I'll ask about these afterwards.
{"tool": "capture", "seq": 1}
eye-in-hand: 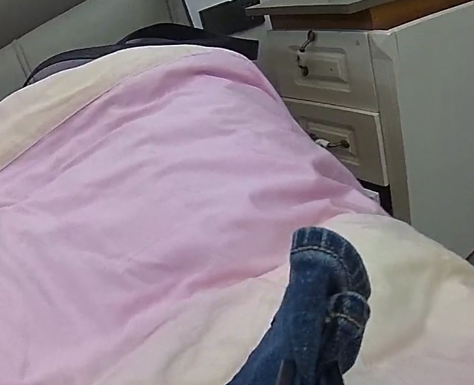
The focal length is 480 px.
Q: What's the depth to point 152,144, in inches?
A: Looks like 21.3 in.
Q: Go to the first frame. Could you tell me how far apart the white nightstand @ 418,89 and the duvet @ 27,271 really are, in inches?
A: Close to 30.2 in.
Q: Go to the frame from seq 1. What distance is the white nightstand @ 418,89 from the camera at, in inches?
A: Roughly 35.3 in from the viewpoint.
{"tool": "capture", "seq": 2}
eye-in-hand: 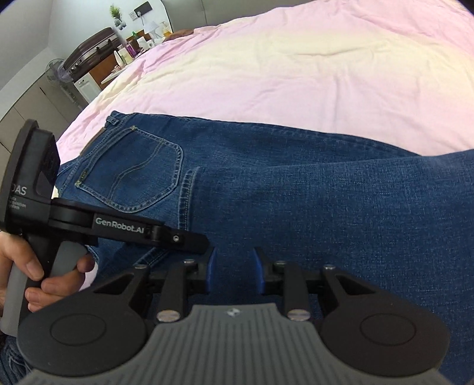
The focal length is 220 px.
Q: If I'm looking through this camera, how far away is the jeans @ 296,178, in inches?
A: Roughly 7.0 in.
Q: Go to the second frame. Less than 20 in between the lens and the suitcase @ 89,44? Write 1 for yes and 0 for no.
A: 0
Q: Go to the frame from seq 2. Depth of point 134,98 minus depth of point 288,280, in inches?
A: About 15.7 in further away.
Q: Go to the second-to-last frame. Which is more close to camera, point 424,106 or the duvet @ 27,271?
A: The duvet @ 27,271.
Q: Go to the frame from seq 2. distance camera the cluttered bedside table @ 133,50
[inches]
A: About 45.4 in.
